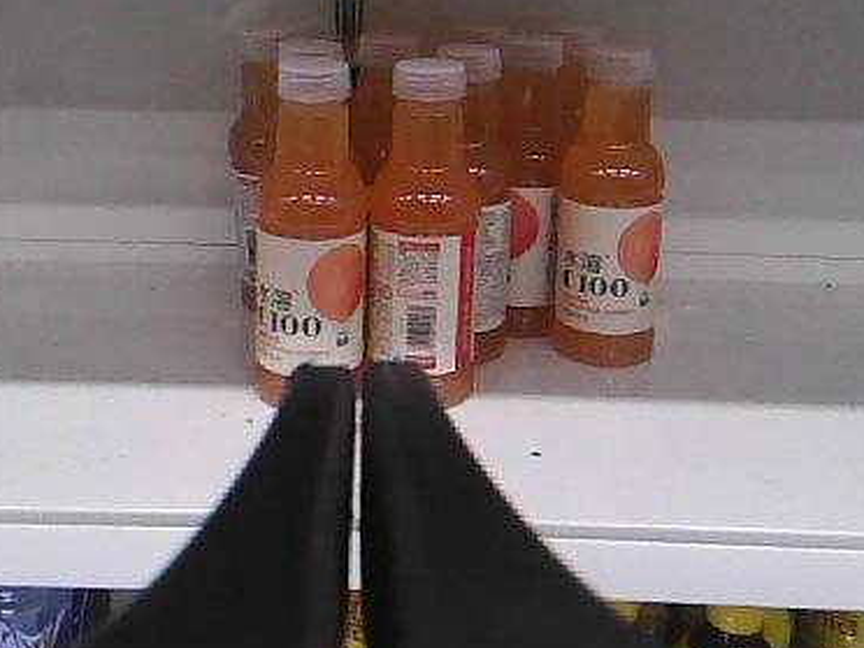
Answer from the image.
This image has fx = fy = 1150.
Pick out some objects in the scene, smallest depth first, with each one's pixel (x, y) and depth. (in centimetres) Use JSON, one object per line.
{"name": "orange juice bottle", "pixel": [310, 272], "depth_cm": 62.4}
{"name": "orange juice bottle", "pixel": [426, 200], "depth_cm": 62.6}
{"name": "orange juice bottle", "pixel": [488, 161], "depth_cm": 68.1}
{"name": "orange juice bottle", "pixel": [609, 212], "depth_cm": 68.7}
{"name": "orange juice bottle", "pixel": [377, 54], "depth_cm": 72.3}
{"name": "orange juice bottle", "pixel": [530, 75], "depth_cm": 72.5}

